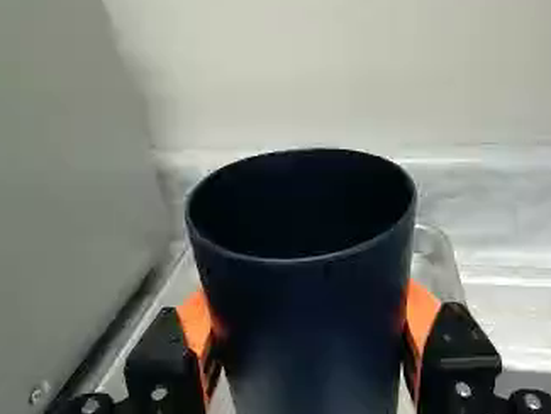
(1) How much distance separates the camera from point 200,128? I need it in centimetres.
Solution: 40.1
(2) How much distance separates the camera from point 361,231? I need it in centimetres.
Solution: 15.8
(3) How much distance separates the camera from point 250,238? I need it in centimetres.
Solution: 16.3
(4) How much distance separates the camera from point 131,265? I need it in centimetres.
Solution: 32.6
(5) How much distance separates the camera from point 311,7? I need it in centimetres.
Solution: 32.4
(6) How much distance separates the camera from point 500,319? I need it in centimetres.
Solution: 29.6
